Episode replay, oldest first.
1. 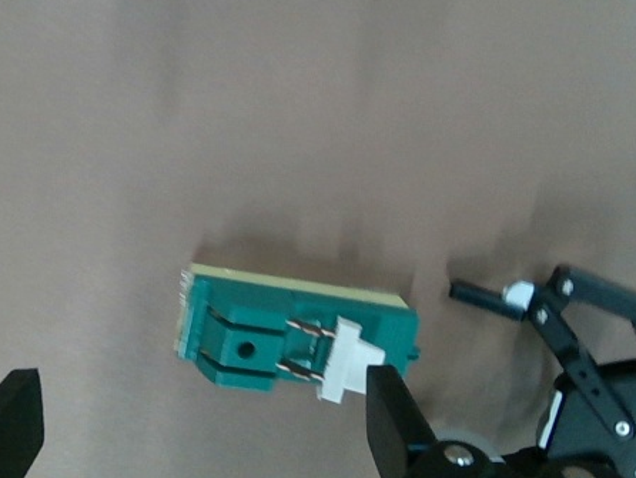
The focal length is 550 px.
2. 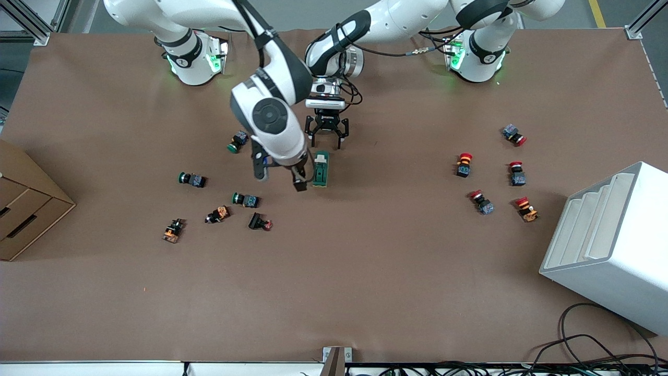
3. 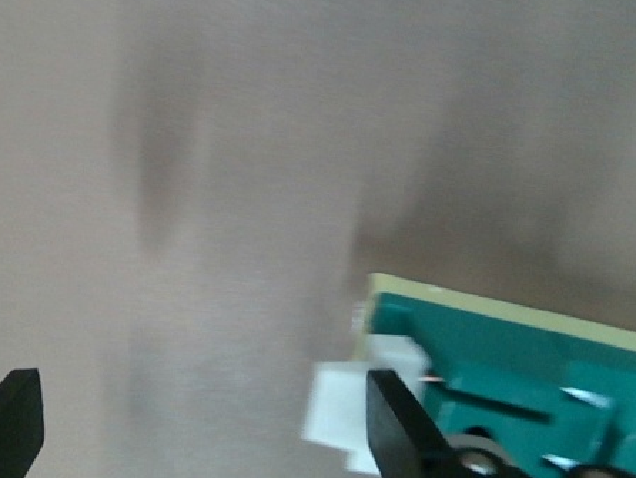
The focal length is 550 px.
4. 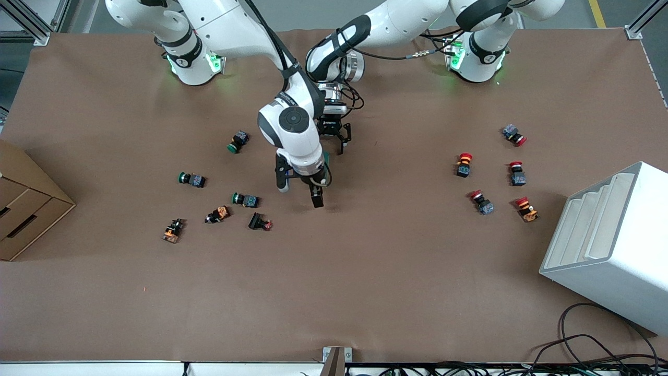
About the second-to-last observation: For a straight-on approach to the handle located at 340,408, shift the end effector 3.9 cm right and 0.6 cm down.
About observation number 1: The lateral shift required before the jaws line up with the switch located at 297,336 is 3.9 cm right.
